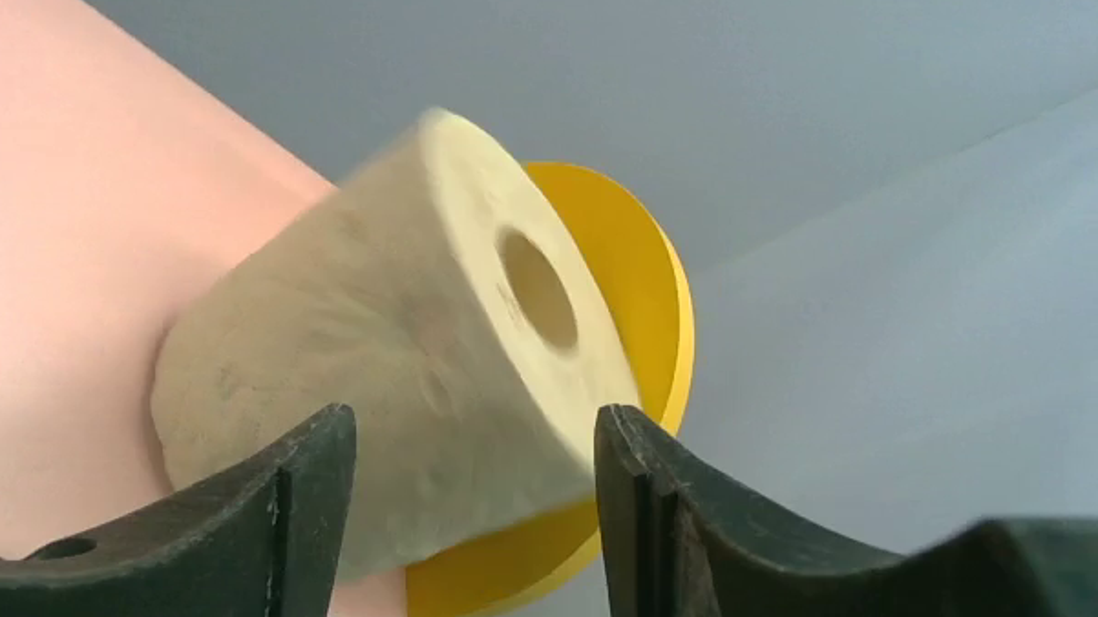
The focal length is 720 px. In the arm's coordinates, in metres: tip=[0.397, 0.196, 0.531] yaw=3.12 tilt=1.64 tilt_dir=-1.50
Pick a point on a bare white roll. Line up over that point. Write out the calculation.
Bare white roll: pixel (430, 300)
Spot straight below the gripper: (174, 572)
Offset right in the image ≈ -0.013 m (measured in the arm's xy plane; from this camera angle, the point appears right of the landing spot)
Offset up in the image ≈ 0.027 m
Image right, in the arm's axes = (cos(yaw), sin(yaw)) = (cos(3.12), sin(3.12)) = (-1.000, 0.022)
Image up, in the arm's axes = (-sin(yaw), cos(yaw)) = (-0.022, -1.000)
Move = offset right × image right + offset up × image up = -0.013 × (-1.000, 0.022) + 0.027 × (-0.022, -1.000) = (0.012, -0.027) m
New position = tip + move = (0.397, 0.196) + (0.012, -0.027) = (0.409, 0.169) m
Length of the move = √(0.012² + (-0.027)²) = 0.030 m
Lined up before the move (within 0.02 m)? 0.030 ≥ 0.02, so no
